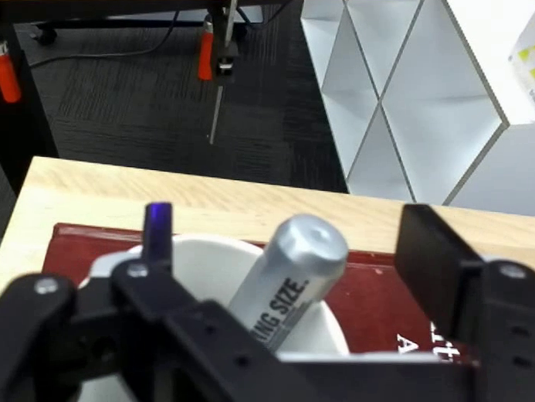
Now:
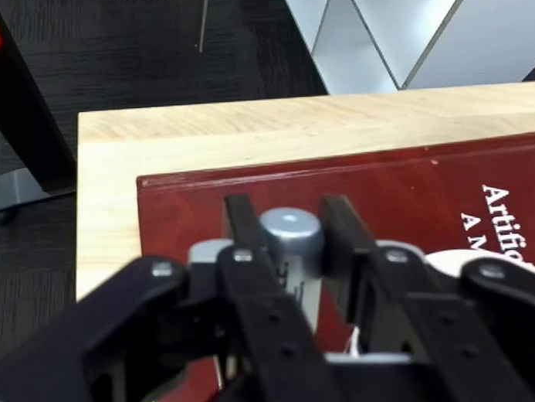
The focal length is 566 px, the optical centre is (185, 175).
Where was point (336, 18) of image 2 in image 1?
[373, 148]
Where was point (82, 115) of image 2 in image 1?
[36, 159]
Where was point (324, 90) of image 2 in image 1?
hidden
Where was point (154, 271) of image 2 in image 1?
on the gripper
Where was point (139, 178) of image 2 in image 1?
[57, 225]
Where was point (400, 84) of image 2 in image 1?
hidden
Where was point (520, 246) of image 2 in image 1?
hidden
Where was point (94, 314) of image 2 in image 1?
on the gripper
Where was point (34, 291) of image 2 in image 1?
hidden
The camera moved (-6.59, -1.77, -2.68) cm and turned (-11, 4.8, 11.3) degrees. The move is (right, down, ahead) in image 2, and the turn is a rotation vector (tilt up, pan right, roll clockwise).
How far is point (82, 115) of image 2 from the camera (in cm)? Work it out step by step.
Same point in image 1: (36, 159)
Lens distortion: small
Corrected for the turn = (36, 159) rotated by (11, -4.8, -11.3) degrees = (-31, 83)
Parallax in x = -31 - 82 = -113 px
Pixels from centre = -31 - 185 = -216 px
Depth = (focal length * move right - pixels from centre * move ahead) / parallax = (566 * (-6.59) - (-216) * (-2.68)) / (-113) = (-3729.94 - 578.88) / (-113) = -4308.82 / (-113) = 38.1 cm
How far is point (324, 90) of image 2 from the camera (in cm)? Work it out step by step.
Same point in image 1: hidden, so can't triangulate
Estimated depth ≈ 138.9 cm
